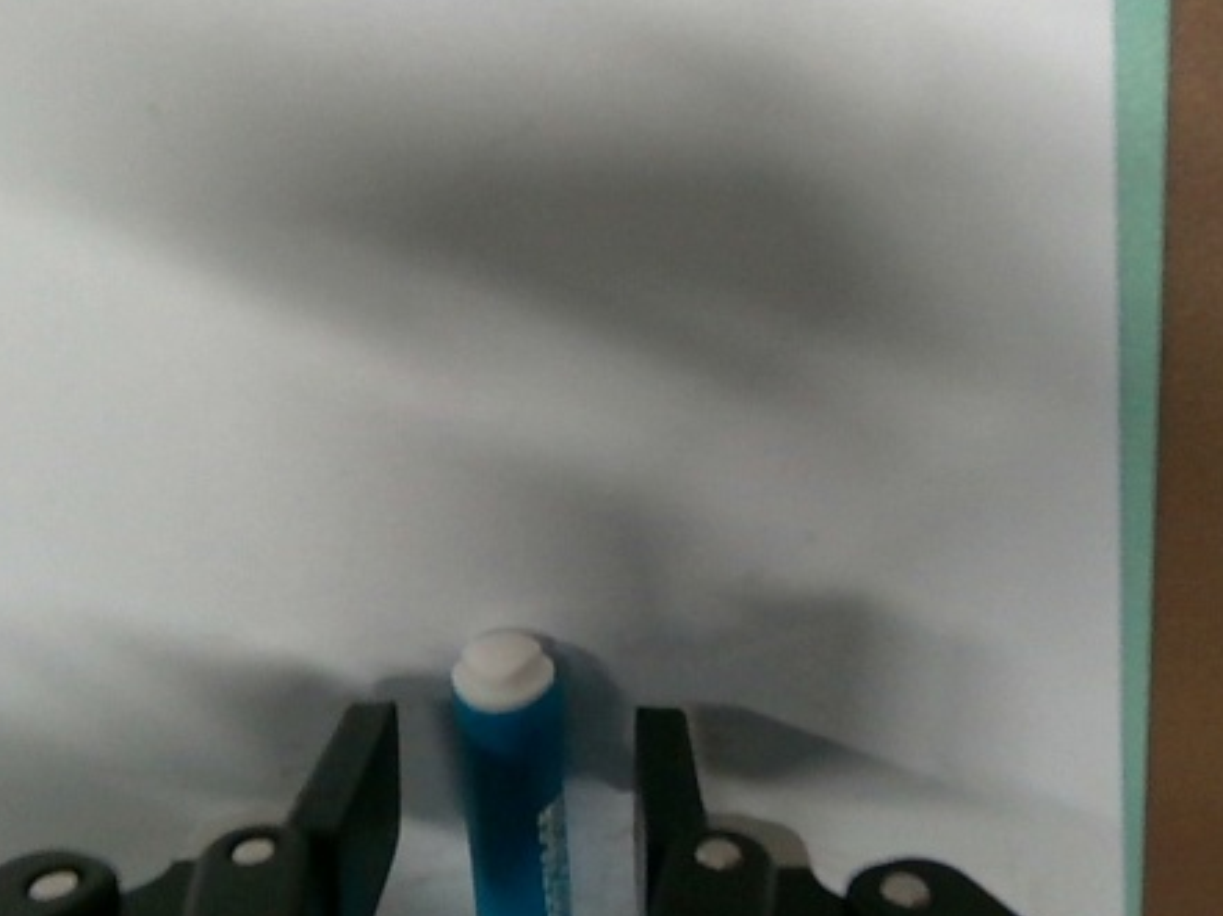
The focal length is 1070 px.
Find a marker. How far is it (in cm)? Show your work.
Pixel: (518, 850)
Endpoints: (470, 840), (567, 835)
Apparent span = sqrt((567 - 470)**2 + (840 - 835)**2) = 97 px
Real span ~ 1.4 cm
Distance = focal length * real span / apparent span = 1070 * 1.4 / 97 = 15.4 cm
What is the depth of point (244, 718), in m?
0.172
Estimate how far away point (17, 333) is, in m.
0.155
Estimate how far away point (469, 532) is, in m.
0.159
